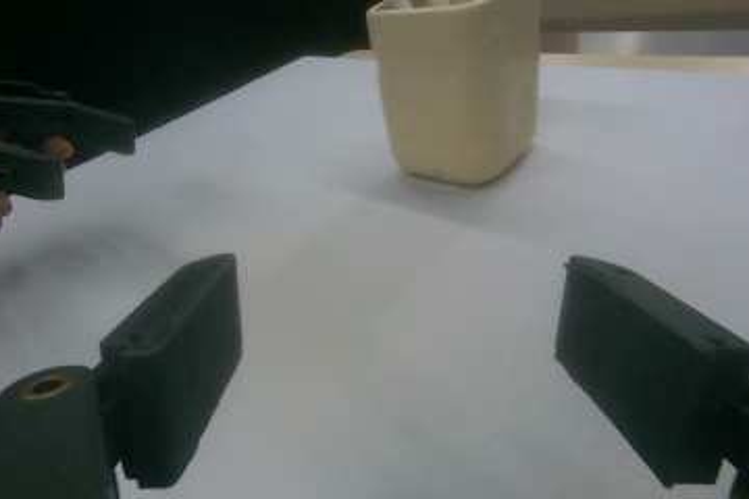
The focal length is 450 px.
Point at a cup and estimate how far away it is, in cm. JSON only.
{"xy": [454, 46], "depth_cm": 23.9}
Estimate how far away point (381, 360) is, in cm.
20.5
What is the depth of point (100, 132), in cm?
29.5
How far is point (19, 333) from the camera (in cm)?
27.9
